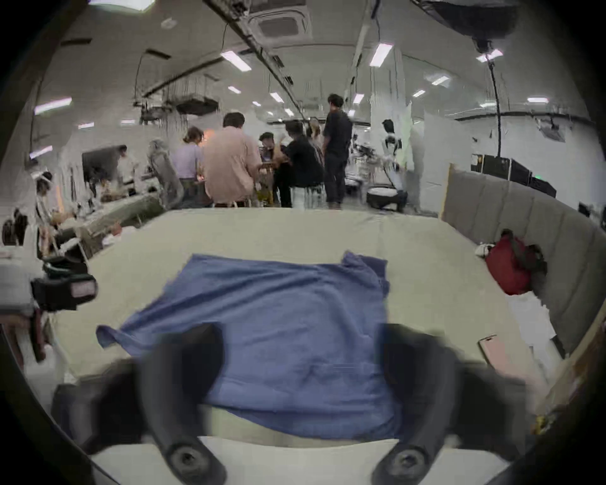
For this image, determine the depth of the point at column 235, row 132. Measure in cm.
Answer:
Approximately 131cm.
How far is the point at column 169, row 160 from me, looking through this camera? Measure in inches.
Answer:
The camera is 49in from the point at column 169, row 160.
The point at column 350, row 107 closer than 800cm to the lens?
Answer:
Yes.
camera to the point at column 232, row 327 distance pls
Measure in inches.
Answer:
Somewhere near 12in.
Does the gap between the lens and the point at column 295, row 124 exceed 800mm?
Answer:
Yes.
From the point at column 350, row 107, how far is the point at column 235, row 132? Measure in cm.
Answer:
Around 634cm, point to point.
